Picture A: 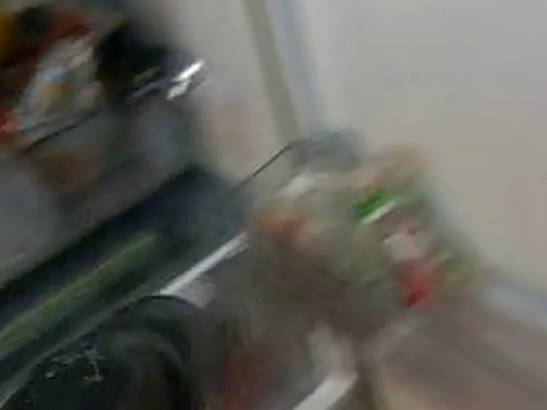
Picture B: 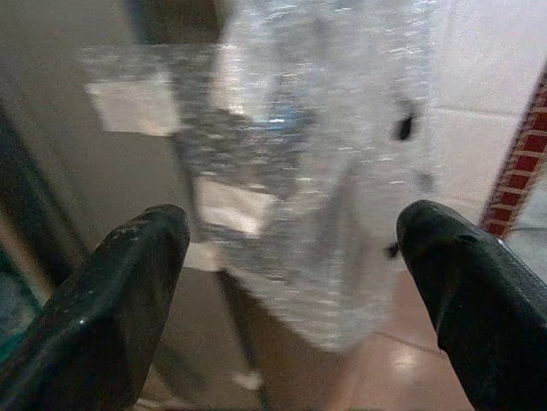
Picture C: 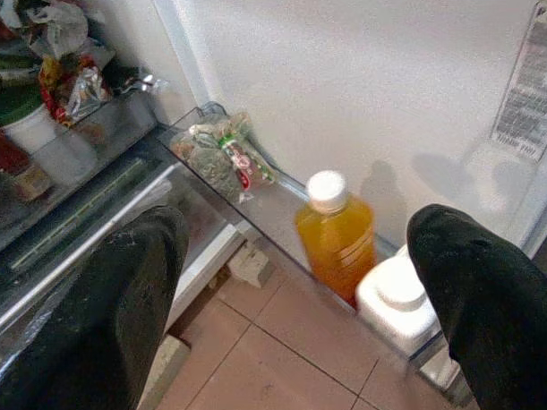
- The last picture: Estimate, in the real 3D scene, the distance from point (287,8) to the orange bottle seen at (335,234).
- about 25.0 cm
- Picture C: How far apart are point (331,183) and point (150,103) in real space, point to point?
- about 60.0 cm
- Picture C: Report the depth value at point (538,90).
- about 25.5 cm
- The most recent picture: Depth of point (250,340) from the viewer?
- about 87.2 cm
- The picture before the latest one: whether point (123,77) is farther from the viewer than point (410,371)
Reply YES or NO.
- NO
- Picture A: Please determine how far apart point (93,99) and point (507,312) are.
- about 43.9 cm
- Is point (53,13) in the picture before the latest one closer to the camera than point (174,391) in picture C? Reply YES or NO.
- YES
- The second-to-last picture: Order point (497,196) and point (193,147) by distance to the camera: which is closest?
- point (193,147)
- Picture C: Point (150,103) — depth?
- about 76.1 cm
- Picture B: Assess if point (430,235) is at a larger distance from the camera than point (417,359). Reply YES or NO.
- NO
